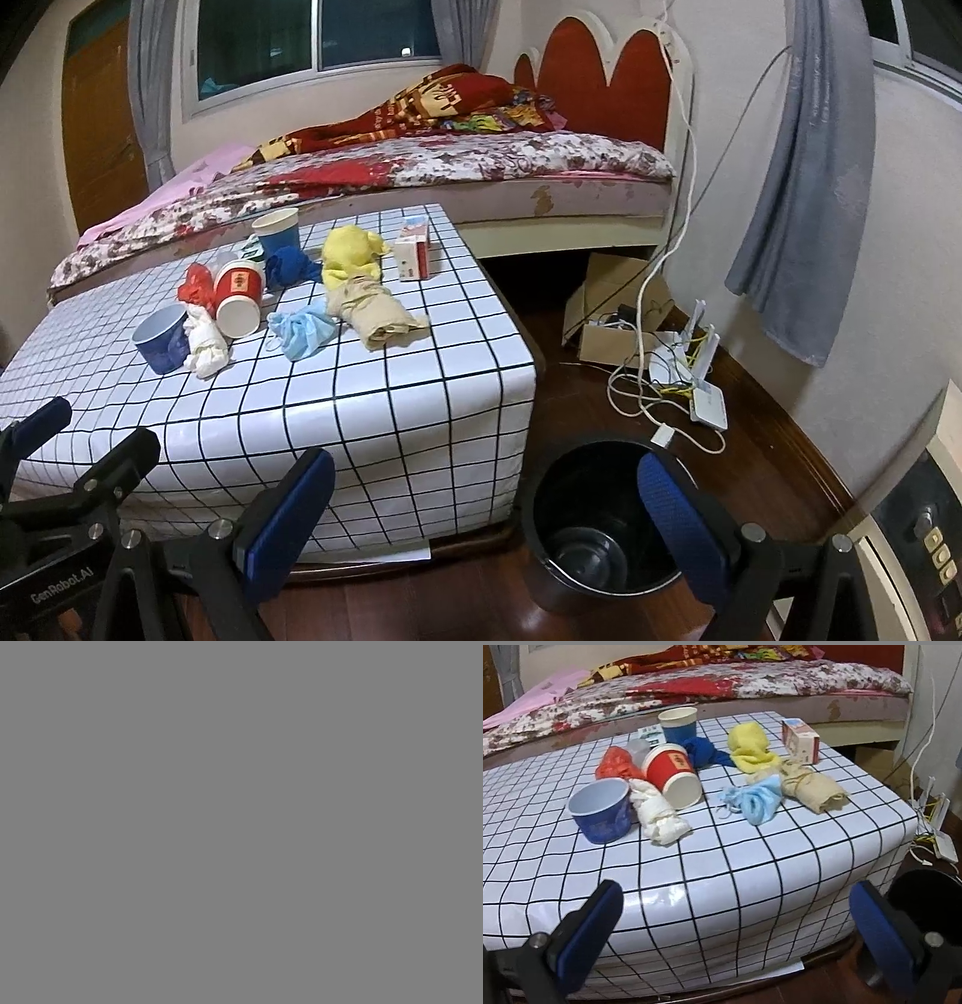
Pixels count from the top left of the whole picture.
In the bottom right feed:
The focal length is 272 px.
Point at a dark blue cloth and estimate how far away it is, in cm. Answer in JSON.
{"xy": [702, 754], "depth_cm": 43.0}
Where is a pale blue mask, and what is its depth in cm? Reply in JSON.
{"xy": [757, 801], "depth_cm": 31.4}
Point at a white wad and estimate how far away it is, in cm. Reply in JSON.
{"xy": [659, 812], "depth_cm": 29.9}
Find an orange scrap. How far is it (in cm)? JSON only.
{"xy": [615, 765], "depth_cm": 35.8}
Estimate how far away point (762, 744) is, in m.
0.430
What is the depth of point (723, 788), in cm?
38.7
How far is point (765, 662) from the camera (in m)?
1.317
